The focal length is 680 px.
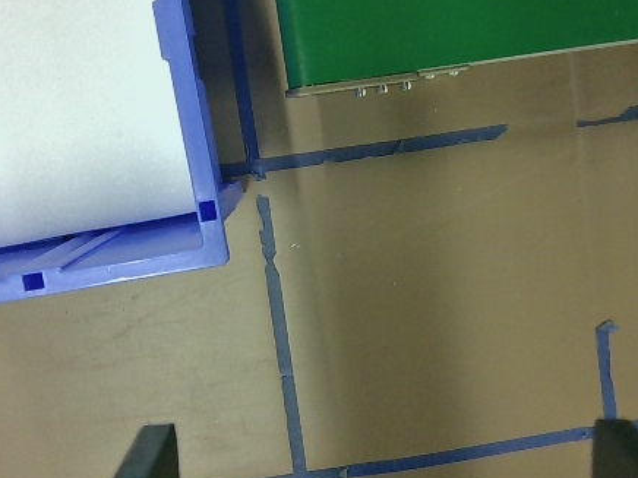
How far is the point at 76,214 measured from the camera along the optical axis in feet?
1.494

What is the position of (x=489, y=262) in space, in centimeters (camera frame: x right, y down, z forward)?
(12.6, 1.7, 50.1)

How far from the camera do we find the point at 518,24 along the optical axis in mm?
404

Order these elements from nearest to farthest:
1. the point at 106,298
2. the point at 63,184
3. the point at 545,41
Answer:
1. the point at 545,41
2. the point at 63,184
3. the point at 106,298

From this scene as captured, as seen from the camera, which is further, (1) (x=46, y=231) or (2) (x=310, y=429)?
(2) (x=310, y=429)

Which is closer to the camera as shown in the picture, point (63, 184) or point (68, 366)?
point (63, 184)

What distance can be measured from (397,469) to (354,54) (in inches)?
12.36

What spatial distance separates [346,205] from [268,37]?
0.133 metres

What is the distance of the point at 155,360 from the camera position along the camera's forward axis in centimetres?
51.0

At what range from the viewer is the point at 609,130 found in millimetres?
486

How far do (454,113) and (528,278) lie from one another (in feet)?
0.443

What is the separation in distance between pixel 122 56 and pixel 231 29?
0.080m

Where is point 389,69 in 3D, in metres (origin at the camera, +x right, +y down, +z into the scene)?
(0.043, -0.104, 0.408)

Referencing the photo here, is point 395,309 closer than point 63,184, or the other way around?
point 63,184

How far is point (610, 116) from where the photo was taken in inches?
19.08

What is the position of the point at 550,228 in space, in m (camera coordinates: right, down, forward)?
(0.171, -0.008, 0.498)

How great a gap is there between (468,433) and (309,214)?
207mm

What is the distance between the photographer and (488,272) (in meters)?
0.502

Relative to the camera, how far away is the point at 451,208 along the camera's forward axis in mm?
494

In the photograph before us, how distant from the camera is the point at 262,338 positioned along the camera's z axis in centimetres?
50.9

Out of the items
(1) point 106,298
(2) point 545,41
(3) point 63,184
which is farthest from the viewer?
(1) point 106,298

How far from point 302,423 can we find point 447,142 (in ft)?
0.774

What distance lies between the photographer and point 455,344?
511 mm
